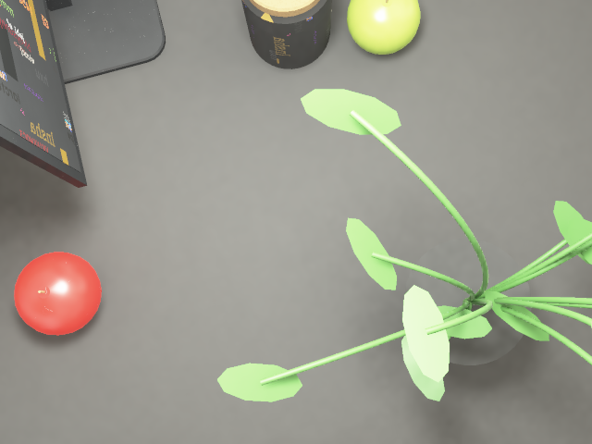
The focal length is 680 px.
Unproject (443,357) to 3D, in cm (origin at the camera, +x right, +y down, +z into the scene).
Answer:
(8.4, 7.7, 38.9)

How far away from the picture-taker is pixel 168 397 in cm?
70.2

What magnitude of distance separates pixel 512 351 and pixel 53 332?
1.505ft

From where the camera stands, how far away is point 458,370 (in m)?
0.698

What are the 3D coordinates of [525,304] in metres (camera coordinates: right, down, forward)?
(0.150, 0.054, 0.449)

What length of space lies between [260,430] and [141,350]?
0.148 meters

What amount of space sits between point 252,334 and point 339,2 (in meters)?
0.374

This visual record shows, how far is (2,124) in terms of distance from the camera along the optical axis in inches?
17.06

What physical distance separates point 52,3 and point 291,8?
0.966ft

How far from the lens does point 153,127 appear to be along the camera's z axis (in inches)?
29.19

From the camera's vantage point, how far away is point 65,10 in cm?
75.2

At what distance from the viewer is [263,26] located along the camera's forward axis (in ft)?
2.111

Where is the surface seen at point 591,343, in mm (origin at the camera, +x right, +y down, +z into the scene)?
(301, 124, 698)

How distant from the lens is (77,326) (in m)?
0.667

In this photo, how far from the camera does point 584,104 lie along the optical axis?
73.2cm

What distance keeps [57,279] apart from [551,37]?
572 millimetres

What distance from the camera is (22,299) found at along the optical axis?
2.130 feet

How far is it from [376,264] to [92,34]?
1.517 ft
